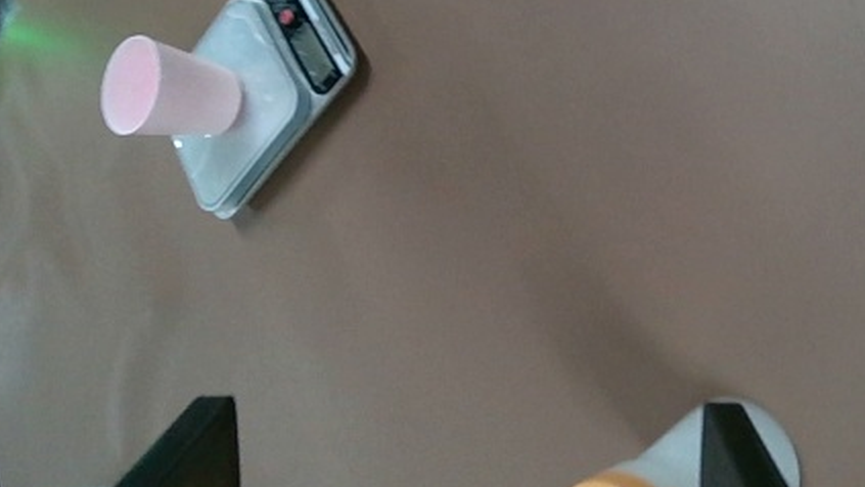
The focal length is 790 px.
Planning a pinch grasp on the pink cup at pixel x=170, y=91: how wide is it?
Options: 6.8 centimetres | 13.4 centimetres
6.8 centimetres
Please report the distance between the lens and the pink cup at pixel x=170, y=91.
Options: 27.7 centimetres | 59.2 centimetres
59.2 centimetres
